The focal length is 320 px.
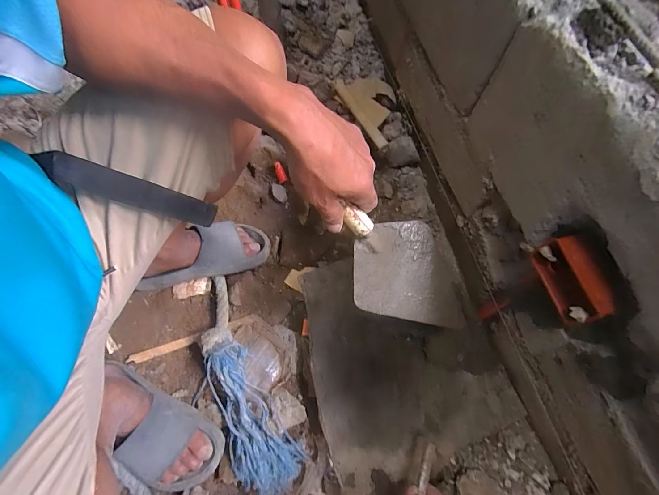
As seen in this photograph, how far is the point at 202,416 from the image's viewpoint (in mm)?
557

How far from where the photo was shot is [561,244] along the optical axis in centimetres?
40.3

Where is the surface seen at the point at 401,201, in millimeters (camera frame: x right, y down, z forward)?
(171, -108, 754)

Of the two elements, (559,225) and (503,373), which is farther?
(503,373)

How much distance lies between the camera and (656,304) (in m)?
0.317

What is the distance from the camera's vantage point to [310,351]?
0.612 m

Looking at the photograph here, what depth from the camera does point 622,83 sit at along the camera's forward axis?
0.333m

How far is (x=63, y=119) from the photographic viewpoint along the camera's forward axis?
35.8 cm

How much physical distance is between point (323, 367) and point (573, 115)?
1.743 ft

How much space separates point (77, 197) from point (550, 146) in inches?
22.43

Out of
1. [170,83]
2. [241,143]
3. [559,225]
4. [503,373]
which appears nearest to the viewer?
[170,83]

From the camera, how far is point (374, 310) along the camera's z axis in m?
0.437

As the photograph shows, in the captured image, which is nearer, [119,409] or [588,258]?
[588,258]

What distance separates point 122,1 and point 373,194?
0.881 feet

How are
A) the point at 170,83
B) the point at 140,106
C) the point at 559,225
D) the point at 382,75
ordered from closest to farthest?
1. the point at 170,83
2. the point at 140,106
3. the point at 559,225
4. the point at 382,75

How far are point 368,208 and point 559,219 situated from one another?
10.51 inches

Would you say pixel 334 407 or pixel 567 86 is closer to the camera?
pixel 567 86

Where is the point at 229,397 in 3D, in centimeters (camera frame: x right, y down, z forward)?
(-17.4, 26.0, 55.3)

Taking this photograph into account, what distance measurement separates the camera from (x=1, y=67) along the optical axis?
249 millimetres

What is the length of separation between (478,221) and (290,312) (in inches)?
16.65

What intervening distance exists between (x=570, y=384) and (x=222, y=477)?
1.842ft

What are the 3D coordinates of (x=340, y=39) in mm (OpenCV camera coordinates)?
(31, -569, 874)

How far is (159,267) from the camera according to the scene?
625mm
